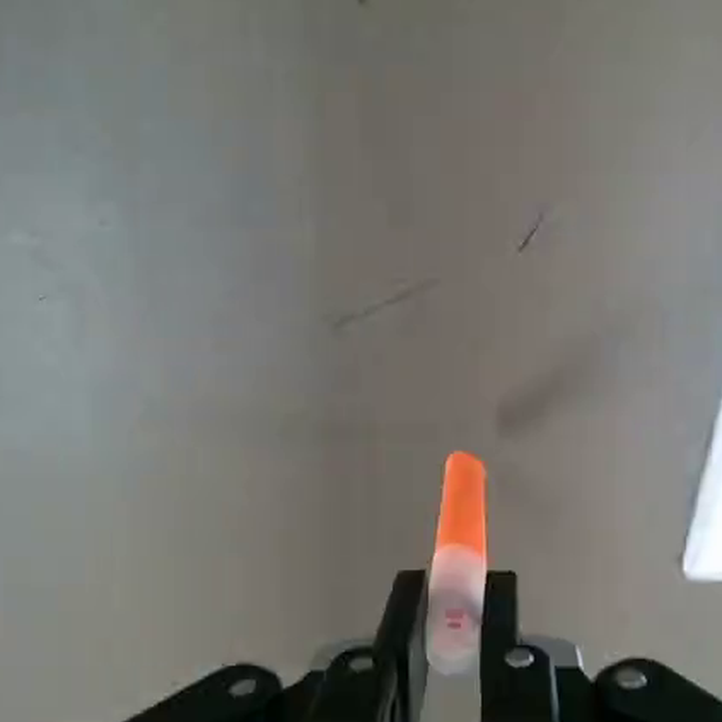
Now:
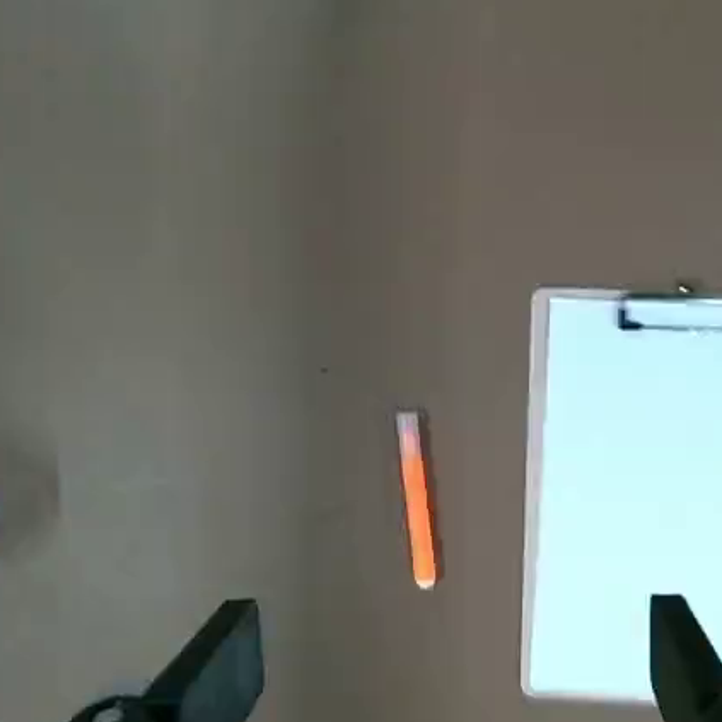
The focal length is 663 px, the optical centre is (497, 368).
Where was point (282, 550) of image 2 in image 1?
[288, 375]
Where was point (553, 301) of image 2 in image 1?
out of view
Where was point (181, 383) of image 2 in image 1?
[22, 23]
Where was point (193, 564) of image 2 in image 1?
[124, 396]
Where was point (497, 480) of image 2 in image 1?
[702, 258]
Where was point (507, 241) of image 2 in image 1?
out of view
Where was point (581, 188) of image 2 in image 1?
out of view
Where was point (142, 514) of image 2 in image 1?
[4, 309]
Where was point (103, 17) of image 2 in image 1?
out of view
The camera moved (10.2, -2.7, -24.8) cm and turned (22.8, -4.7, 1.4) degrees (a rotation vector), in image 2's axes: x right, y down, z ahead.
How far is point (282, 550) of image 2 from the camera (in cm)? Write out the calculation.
In image 1: (288, 375)
Lens distortion: small
Without the rotation = (288, 375) rotated by (-22.8, 4.7, -1.4) degrees = (335, 657)
Disparity in y = 657 − 550 = 107 px
Pixels from centre = 657 − 368 = 289 px
Depth = (focal length × move down − pixels from centre × move ahead) / disparity = (663 × (-2.7) − 289 × (-24.8)) / 107 = (-1790.1 − (-7167.2)) / 107 = 5377.1 / 107 = 50.3 cm
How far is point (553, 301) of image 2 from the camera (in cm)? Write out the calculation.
In image 1: out of view, so can't triangulate
Depth by eye ≈ 48.3 cm
